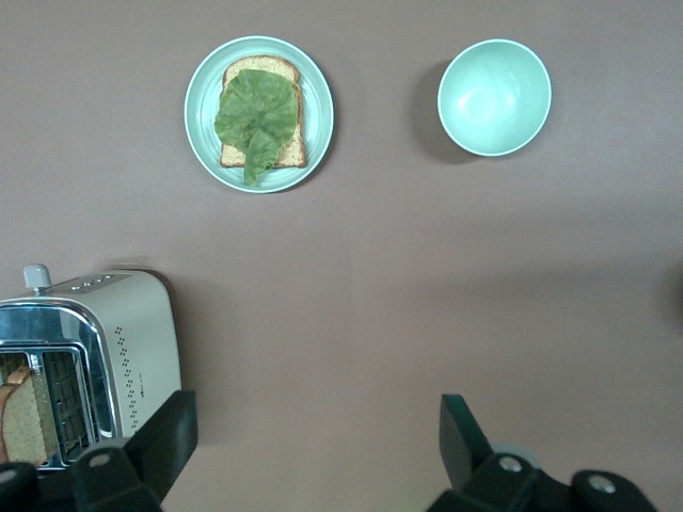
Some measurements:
Find the distance between the blue bowl located at column 494, row 88 and the camera. Round it.
21 inches
How wide must the gripper open to fit around the blue bowl located at column 494, row 88? Round it.
5 inches
